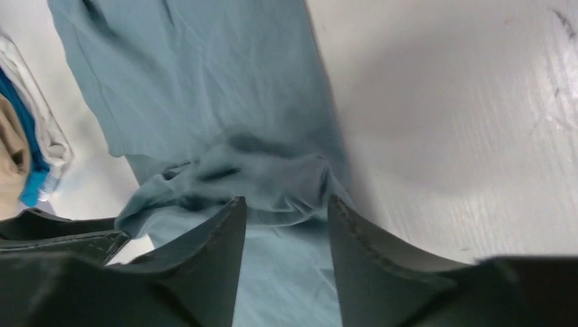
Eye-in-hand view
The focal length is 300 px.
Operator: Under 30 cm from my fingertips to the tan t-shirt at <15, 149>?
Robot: no
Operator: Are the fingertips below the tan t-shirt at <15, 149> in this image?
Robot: yes
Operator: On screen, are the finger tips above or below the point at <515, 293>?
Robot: above
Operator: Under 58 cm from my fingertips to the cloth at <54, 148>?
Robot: yes
